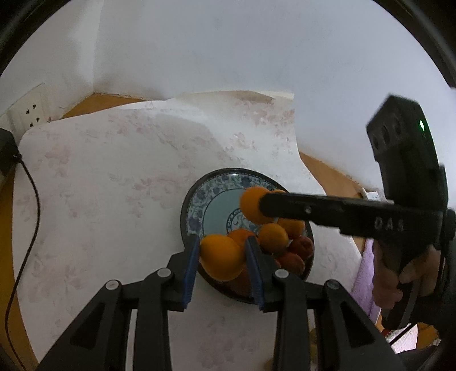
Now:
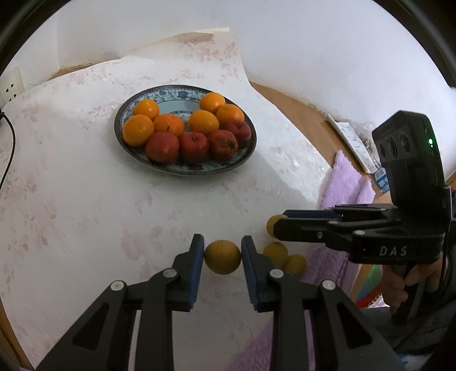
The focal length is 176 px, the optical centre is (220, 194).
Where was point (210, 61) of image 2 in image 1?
[265, 125]
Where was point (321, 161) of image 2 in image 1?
[355, 249]
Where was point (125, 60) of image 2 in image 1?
[174, 108]
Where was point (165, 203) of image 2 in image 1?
[236, 320]
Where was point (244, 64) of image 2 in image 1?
[296, 134]
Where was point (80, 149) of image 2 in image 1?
[134, 246]
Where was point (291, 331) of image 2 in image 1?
on the gripper
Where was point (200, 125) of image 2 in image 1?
[273, 244]
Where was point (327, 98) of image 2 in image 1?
[363, 170]
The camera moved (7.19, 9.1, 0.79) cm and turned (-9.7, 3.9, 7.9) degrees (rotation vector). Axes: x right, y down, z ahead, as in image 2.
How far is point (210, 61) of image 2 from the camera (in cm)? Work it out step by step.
In image 1: (265, 125)
Lens distortion: too large to triangulate
Depth by eye ≈ 31.9 cm
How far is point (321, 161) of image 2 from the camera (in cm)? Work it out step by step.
In image 1: (355, 249)
Lens distortion: too large to triangulate
Depth by eye ≈ 28.3 cm
